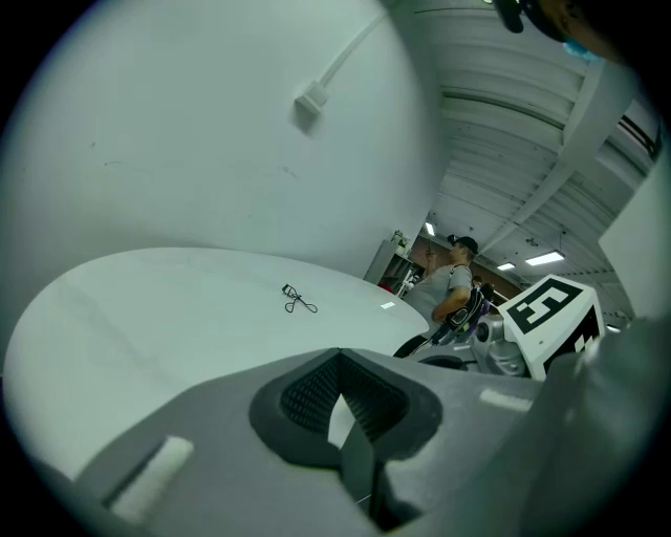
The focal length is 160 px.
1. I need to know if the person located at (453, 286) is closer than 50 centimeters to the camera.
no
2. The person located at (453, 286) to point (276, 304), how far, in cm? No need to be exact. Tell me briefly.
They're about 112 centimeters apart.
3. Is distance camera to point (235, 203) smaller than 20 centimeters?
no
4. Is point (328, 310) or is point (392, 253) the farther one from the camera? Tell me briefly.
Point (392, 253).
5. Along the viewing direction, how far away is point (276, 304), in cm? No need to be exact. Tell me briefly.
About 33 centimeters from the camera.
